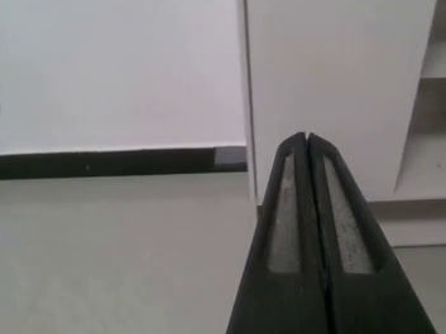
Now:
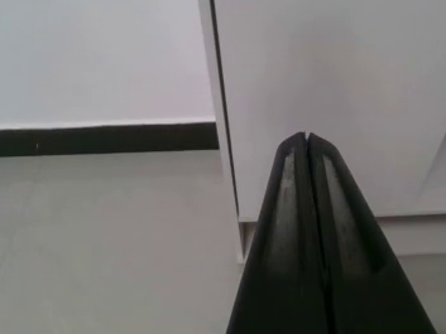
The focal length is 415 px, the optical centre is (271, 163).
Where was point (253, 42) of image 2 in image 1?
[276, 49]
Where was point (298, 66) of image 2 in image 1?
[306, 67]
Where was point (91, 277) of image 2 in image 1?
[135, 264]
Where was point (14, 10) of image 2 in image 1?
[92, 54]
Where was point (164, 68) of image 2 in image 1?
[199, 99]
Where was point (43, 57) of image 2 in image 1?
[107, 90]
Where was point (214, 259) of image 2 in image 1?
[236, 249]
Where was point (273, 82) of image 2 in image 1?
[289, 79]
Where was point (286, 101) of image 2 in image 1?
[297, 94]
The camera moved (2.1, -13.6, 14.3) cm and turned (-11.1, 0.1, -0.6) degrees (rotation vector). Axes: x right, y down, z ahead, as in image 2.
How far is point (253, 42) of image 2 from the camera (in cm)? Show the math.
Match in image 1: (276, 49)
Lens distortion: small
Corrected for the turn = (276, 49) rotated by (11.1, -0.1, 0.6) degrees = (277, -43)
Shift in y = -43 - 42 = -85 px
Pixels from centre = -43 - 163 = -206 px
Depth = (focal length * move down - pixels from centre * move ahead) / shift = (415 * (-13.6) - (-206) * 14.3) / (-85) = (-5644 - (-2945.8)) / (-85) = -2698.2 / (-85) = 31.7 cm
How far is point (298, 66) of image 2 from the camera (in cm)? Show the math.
Match in image 1: (306, 67)
Lens distortion: small
Corrected for the turn = (306, 67) rotated by (11.1, -0.1, 0.6) degrees = (309, -22)
Shift in y = -22 - 66 = -88 px
Pixels from centre = -22 - 163 = -185 px
Depth = (focal length * move down - pixels from centre * move ahead) / shift = (415 * (-13.6) - (-185) * 14.3) / (-88) = (-5644 - (-2645.5)) / (-88) = -2998.5 / (-88) = 34.1 cm
